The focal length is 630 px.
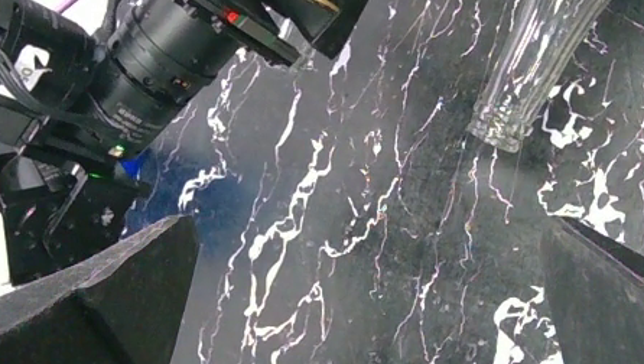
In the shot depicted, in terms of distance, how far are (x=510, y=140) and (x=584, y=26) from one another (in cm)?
6.7

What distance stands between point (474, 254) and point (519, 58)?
0.440 ft

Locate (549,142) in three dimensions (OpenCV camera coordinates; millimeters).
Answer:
(137, -24, 366)

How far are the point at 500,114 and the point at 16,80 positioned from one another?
0.233 metres

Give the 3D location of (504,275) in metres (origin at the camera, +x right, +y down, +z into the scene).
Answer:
(0.109, 0.055, 0.369)

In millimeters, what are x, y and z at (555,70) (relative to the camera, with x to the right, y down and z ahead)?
(117, -56, 302)

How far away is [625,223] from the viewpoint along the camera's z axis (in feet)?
1.080

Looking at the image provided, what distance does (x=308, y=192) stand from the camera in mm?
483

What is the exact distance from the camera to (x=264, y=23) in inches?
12.52

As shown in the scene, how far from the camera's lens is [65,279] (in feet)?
0.346

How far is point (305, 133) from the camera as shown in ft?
1.630

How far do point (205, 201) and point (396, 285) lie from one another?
0.212 metres

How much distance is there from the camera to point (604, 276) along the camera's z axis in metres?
0.106

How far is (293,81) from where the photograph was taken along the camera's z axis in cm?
51.6

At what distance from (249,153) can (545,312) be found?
11.02 inches

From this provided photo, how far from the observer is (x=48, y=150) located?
345mm

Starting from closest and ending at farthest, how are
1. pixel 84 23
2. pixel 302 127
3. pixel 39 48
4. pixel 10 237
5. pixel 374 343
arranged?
1. pixel 39 48
2. pixel 10 237
3. pixel 374 343
4. pixel 302 127
5. pixel 84 23

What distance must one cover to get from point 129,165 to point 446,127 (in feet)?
1.158

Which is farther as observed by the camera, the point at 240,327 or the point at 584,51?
the point at 240,327

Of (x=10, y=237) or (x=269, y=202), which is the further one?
(x=269, y=202)

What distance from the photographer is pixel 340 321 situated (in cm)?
44.1

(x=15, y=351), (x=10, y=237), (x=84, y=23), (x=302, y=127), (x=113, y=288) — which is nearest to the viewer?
(x=15, y=351)
